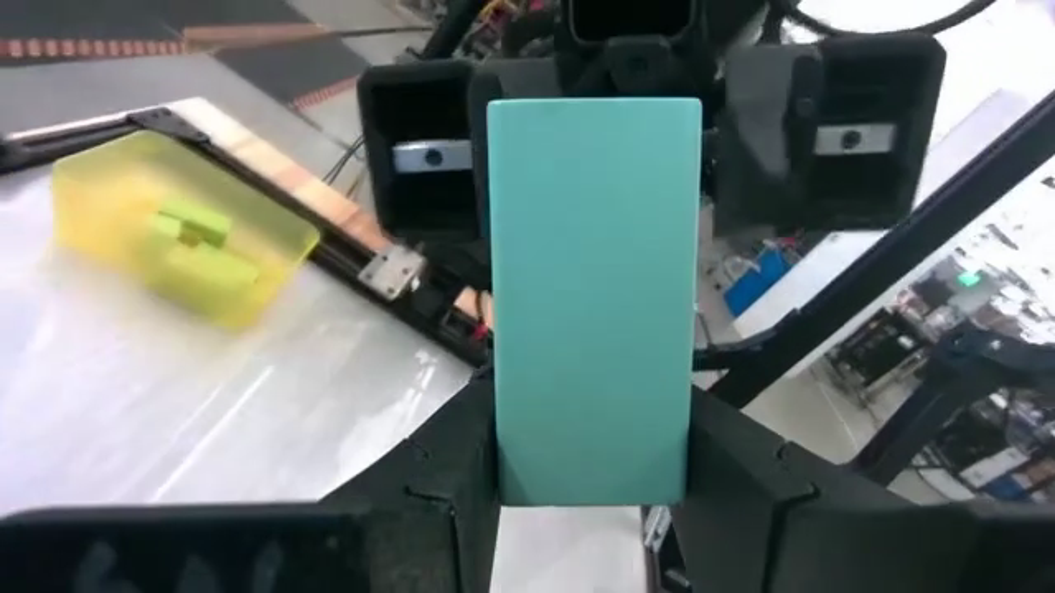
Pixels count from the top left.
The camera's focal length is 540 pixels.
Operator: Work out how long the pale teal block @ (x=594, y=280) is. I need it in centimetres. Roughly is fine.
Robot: 6
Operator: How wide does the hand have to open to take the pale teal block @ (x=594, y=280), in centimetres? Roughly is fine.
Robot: 3
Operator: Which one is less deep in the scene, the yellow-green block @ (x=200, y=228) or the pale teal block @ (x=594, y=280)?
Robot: pale teal block
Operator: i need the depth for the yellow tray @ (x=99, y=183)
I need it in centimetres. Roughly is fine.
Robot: 44
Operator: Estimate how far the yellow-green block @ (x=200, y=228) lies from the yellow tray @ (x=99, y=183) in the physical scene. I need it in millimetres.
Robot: 85
